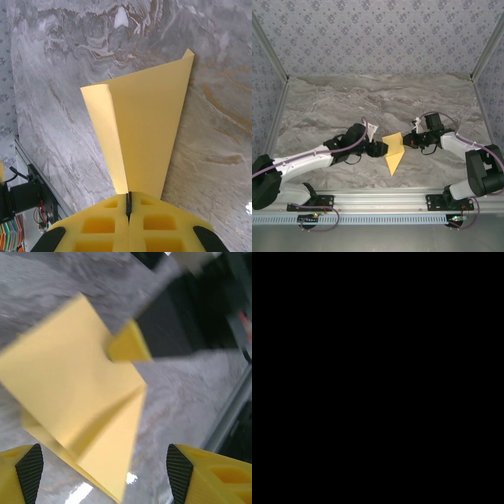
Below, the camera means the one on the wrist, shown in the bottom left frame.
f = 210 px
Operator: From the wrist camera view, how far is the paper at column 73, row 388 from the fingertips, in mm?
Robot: approx 84 mm
